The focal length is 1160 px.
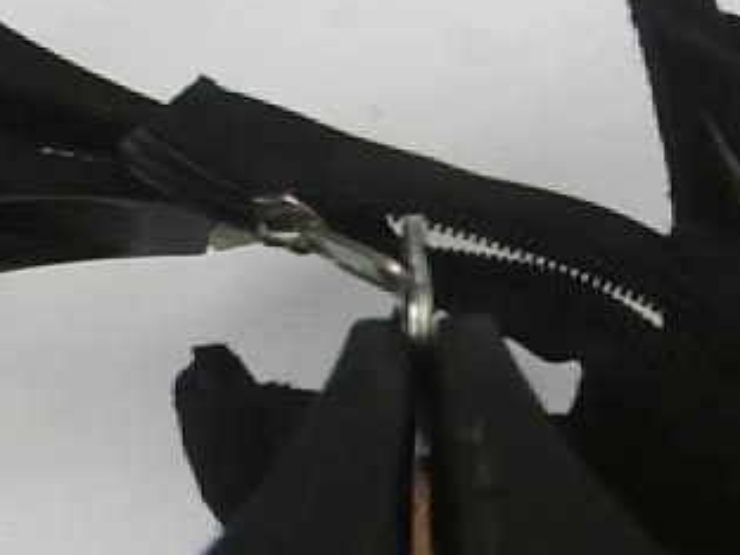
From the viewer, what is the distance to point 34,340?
424 millimetres

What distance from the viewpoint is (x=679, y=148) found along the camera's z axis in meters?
0.18

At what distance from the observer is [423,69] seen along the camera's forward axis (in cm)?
40.8

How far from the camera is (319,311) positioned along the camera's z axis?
381 mm

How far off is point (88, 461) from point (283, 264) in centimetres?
8.8

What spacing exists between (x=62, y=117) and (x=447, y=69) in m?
0.25

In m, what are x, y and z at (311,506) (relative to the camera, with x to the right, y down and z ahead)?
(-0.004, 0.016, 0.085)

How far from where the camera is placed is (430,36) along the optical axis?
1.358 feet

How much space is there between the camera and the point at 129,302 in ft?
1.36

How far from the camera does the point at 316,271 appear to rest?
38.8cm

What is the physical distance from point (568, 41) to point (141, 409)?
0.19 meters

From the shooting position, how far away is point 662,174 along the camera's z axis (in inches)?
13.81

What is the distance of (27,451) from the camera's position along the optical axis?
0.40 meters

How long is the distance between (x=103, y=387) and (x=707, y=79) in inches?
10.96

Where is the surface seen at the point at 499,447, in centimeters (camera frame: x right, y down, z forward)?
(1.0, 1.3, 9.3)

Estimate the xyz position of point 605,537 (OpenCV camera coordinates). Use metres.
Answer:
(0.016, 0.018, 0.081)

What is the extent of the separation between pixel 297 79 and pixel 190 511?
16.0 cm
